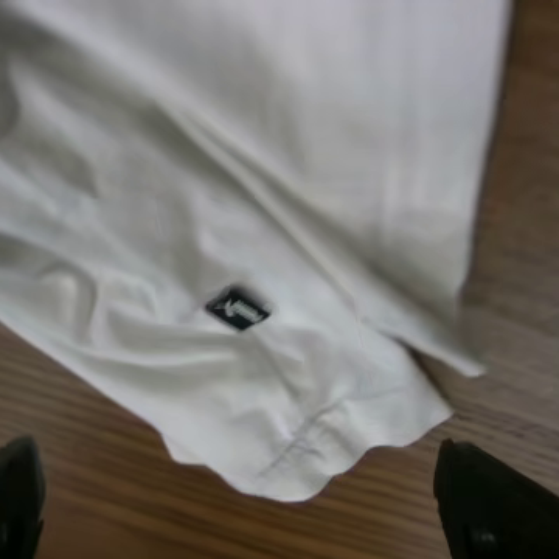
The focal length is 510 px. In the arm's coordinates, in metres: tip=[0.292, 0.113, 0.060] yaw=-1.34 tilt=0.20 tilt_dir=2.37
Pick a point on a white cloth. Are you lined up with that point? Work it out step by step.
White cloth: at (107, 156)
Spot straight below the gripper: (289, 277)
Error right in the picture ≈ -0.055 m
Error up in the picture ≈ 0.034 m
Picture right, in the arm's axes = (cos(yaw), sin(yaw)) = (cos(-1.34), sin(-1.34)) = (0.229, -0.973)
Picture up, in the arm's axes = (-sin(yaw), cos(yaw)) = (0.973, 0.229)
Move = error right · picture right + error up · picture up = -0.055 · (0.229, -0.973) + 0.034 · (0.973, 0.229) = (0.020, 0.061) m
Goal = tip + move = (0.292, 0.113) + (0.020, 0.061) = (0.312, 0.174) m
Length of the move = √(0.020² + 0.061²) = 0.064 m
Lined up (within 0.02 m)? 0.064 ≥ 0.02, so no
